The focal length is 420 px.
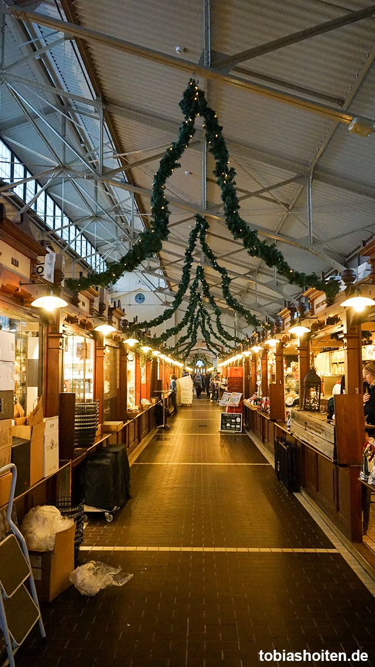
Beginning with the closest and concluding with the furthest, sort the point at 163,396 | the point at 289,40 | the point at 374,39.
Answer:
1. the point at 289,40
2. the point at 374,39
3. the point at 163,396

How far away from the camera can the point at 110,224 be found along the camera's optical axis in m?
16.7

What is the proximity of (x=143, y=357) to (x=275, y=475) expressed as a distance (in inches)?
235

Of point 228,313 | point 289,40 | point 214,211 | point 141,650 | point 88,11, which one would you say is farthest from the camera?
point 228,313

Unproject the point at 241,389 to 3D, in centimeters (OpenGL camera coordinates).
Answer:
(230, -238, -1780)

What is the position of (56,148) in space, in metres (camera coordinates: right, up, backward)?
(-3.47, 4.89, -11.04)

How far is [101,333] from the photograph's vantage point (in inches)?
284

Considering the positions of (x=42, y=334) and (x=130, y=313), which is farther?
(x=130, y=313)

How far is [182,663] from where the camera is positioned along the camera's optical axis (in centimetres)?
271

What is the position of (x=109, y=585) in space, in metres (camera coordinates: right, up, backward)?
(-0.69, -2.21, -3.67)

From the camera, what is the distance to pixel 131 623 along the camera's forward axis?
3141 mm

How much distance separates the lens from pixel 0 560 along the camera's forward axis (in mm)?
2660

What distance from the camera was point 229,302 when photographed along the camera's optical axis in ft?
33.8

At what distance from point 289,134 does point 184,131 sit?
2306mm

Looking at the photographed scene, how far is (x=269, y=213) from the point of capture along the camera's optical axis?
28.4 ft

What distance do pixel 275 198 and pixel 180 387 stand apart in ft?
53.3

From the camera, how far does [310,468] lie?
619 cm

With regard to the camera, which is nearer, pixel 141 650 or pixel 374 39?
pixel 141 650

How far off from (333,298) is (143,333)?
21.9 feet

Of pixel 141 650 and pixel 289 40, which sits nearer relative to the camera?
pixel 141 650

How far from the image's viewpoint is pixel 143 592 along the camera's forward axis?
3600 millimetres

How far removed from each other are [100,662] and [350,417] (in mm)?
3269

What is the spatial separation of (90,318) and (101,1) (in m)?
4.19
